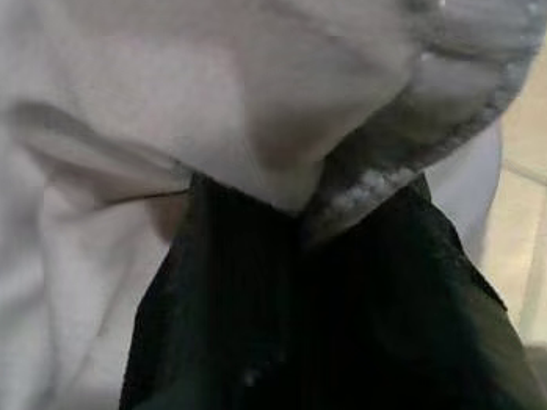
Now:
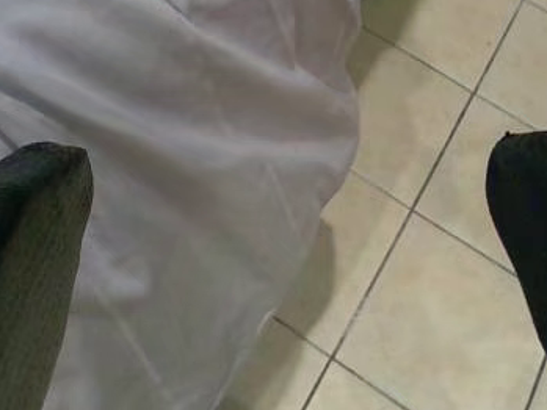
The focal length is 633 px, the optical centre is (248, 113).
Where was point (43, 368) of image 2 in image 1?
on the gripper
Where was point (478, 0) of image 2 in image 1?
out of view
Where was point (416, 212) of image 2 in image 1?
hidden
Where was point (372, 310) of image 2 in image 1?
hidden
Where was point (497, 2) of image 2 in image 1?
out of view
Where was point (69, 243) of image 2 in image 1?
on the gripper
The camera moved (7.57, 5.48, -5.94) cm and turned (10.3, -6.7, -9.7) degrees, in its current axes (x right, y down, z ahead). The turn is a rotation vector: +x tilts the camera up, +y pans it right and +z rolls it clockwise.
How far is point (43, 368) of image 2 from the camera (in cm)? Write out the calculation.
In image 1: it moves with the camera, so can't triangulate
Depth ≈ 8.1 cm
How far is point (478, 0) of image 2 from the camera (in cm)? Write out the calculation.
In image 1: out of view, so can't triangulate
Depth ≈ 85.5 cm
